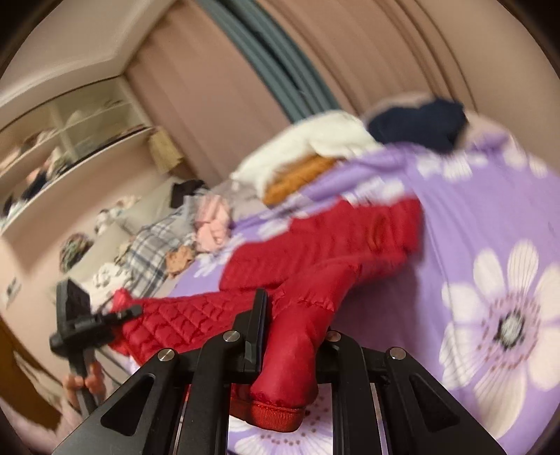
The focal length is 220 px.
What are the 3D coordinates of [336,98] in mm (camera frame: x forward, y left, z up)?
(1099, -348, 879)

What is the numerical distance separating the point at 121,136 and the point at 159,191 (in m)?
0.63

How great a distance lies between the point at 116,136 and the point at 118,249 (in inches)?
38.75

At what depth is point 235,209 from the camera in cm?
99.9

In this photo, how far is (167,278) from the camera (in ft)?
3.34

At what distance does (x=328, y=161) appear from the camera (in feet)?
2.10

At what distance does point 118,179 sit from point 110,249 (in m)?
0.71

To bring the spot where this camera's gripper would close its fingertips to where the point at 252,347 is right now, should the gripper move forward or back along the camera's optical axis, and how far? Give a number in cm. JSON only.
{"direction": "back", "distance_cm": 5.5}

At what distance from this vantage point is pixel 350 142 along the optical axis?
2.061ft

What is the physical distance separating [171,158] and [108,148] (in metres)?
0.59

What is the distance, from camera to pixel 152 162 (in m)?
1.67

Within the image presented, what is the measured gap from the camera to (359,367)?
61mm

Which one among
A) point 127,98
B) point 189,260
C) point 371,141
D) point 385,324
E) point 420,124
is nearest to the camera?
point 385,324

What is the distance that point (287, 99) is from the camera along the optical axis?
1.20 metres

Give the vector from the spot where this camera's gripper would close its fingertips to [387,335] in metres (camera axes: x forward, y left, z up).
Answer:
(0.108, -0.140, -0.087)

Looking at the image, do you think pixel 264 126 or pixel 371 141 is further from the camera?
pixel 264 126

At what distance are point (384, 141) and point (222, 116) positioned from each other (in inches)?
51.36

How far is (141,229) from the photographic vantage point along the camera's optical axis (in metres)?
1.17

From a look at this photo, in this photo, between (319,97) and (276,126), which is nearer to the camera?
(319,97)

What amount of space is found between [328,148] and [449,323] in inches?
24.38

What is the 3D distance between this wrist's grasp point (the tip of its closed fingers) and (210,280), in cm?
62.8

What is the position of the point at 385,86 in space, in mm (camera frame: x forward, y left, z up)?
(947, -638, 934)

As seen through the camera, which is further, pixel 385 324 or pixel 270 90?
pixel 270 90

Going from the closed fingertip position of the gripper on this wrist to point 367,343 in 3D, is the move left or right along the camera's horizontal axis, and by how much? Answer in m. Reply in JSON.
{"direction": "right", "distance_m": 0.116}

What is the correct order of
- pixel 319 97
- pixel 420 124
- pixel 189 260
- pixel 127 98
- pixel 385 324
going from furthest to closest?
pixel 127 98 > pixel 319 97 > pixel 189 260 > pixel 420 124 > pixel 385 324

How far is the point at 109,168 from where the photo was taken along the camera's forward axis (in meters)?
1.32

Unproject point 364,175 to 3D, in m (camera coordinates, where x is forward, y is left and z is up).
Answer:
(0.587, -0.250, 0.194)
